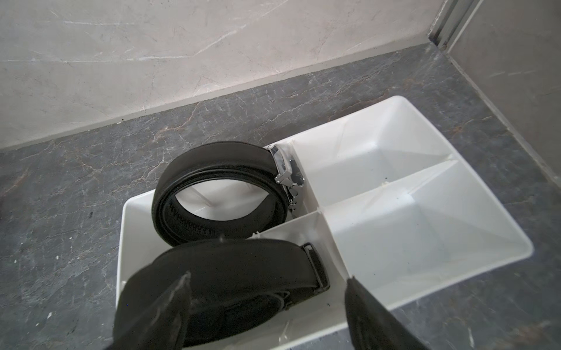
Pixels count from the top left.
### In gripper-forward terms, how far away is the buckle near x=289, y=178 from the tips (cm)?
Approximately 9.9 cm.

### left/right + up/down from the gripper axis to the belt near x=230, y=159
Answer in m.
Move the gripper 0.036 m left and 0.024 m up.

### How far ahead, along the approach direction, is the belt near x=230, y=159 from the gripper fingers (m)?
0.092 m ahead.

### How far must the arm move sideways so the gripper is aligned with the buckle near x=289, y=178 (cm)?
Maybe 1.4 cm right.

